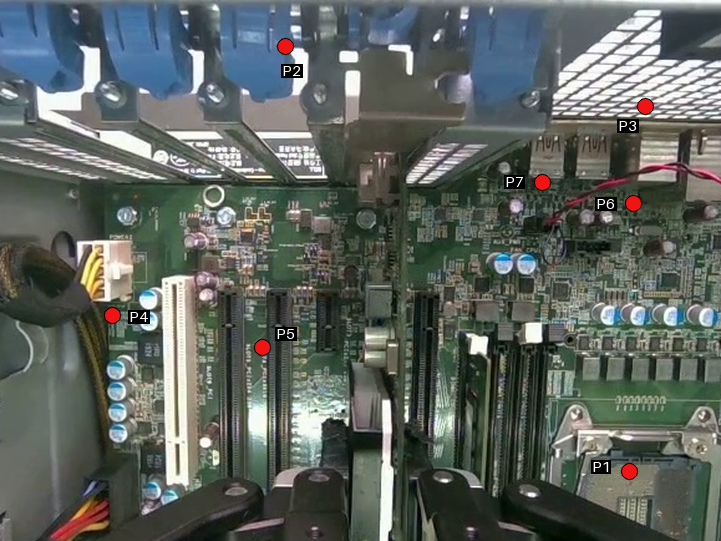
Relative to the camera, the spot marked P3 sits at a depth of 15.4 cm.
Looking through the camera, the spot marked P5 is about 20.8 cm away.
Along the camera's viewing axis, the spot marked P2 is 8.4 cm out.
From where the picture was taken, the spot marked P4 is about 20.6 cm away.
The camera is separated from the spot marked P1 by 21.3 cm.
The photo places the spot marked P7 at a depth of 20.5 cm.
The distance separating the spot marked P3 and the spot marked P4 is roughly 21.3 cm.
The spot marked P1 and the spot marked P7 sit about 13.1 cm from each other.
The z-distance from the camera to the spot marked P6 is 20.7 cm.
